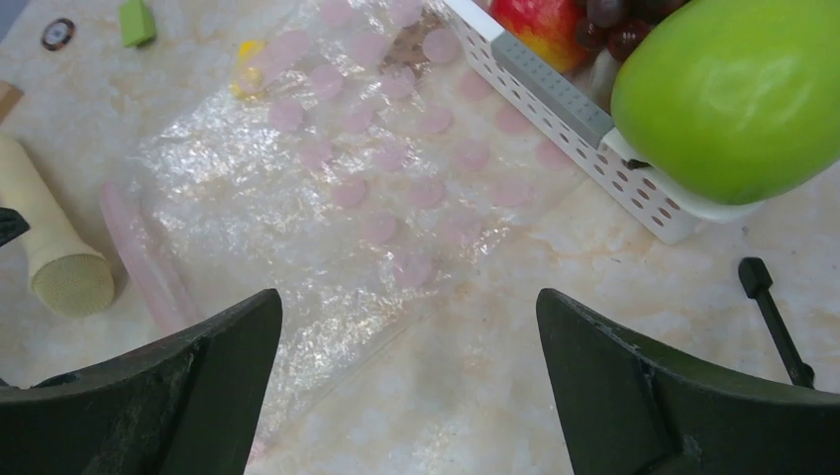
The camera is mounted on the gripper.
Is the lime located at (x=732, y=93) left or right of the gripper, and by how much?
=> Right by 10.7 centimeters
How far must the end effector move forward until its tips are level with the lime located at (x=732, y=93)?
=> 4.7 centimeters
